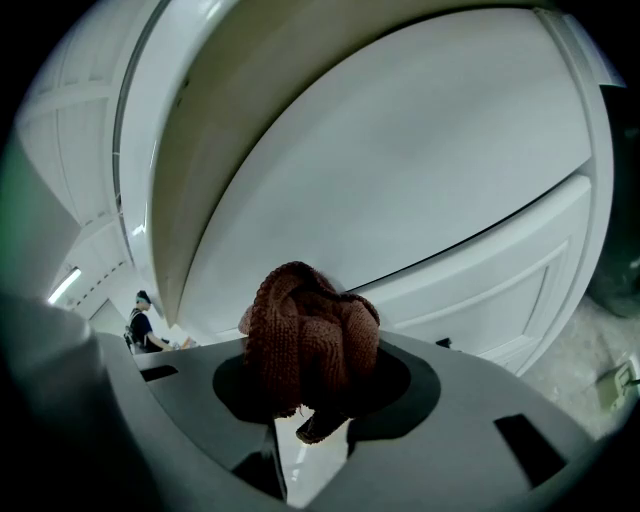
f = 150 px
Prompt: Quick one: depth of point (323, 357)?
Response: Roughly 2.6 in from the viewpoint.

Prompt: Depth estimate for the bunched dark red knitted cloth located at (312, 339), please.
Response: I'd say 2.7 in.

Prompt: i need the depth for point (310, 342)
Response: Point (310, 342) sits about 2.7 in away.

